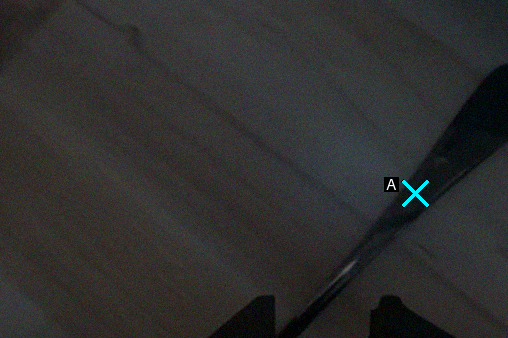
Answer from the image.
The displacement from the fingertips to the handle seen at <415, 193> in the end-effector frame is 2.8 centimeters to the right, 2.2 centimeters up and 3.0 centimeters forward.
